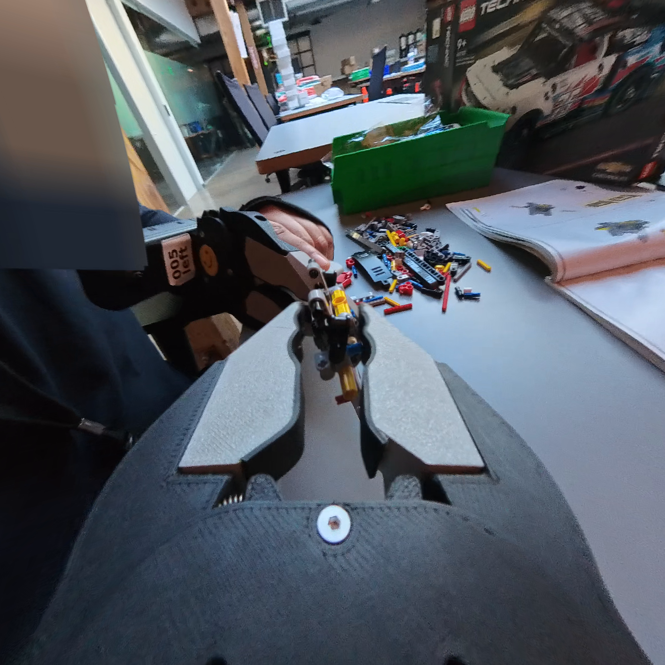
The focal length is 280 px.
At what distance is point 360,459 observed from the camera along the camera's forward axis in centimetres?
19.5

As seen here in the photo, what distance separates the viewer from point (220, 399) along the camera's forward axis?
0.079 meters

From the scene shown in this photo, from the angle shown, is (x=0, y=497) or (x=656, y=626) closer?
(x=656, y=626)

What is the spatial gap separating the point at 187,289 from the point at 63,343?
22.1cm

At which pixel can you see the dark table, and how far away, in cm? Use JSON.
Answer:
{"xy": [504, 360], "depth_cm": 23.1}

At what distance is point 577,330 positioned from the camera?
238mm

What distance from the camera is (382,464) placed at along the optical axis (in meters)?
0.072

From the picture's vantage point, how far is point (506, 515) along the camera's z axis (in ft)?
0.180

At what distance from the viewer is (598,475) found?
0.529 ft

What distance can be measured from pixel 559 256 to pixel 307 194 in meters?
0.574

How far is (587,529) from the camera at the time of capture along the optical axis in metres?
0.145

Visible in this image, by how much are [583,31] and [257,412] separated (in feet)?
2.112

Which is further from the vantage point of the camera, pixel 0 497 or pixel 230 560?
pixel 0 497

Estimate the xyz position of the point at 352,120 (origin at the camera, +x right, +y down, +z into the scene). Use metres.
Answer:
(0.075, -0.780, 1.026)

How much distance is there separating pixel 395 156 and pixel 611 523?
50.9 cm

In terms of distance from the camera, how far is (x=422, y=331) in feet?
0.898

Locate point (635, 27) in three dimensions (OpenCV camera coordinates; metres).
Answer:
(0.370, -0.372, 0.341)

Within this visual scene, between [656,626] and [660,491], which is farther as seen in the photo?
[660,491]
